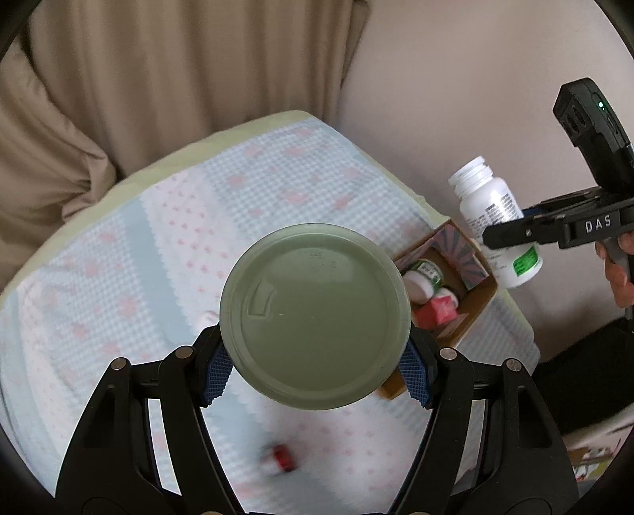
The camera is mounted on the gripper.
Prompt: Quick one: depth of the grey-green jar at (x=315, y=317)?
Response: around 8.4 centimeters

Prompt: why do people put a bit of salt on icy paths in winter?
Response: salt lowers the freezing point of water, so the ice melts and the path gets less slippery.

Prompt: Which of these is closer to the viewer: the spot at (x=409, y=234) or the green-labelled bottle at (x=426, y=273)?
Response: the green-labelled bottle at (x=426, y=273)

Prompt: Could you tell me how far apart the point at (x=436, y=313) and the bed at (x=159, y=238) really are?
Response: around 55.1 centimeters

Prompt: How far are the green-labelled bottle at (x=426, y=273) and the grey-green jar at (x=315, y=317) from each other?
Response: around 37.0 centimeters

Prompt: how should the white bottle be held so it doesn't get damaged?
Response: gently but firmly around its body

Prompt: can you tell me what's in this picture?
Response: a gripper holds a round green object above a patterned cloth with a small open box of items on it, while a second hand-held gripper on the right holds a white bottle.

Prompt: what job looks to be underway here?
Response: moving containers into or out of a box

